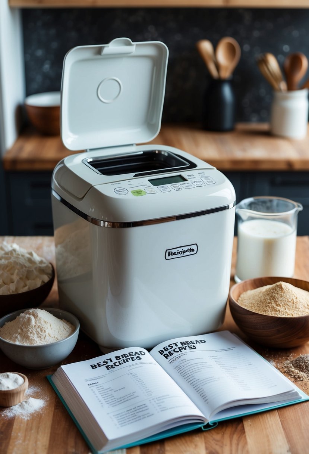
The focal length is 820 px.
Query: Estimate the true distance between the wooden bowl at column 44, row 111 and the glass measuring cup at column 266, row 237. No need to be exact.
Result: ~1.0 m
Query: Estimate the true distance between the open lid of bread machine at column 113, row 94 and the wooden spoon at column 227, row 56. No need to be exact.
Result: ~1.0 m
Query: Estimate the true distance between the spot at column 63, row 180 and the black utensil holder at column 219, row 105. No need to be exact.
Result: ~1.1 m
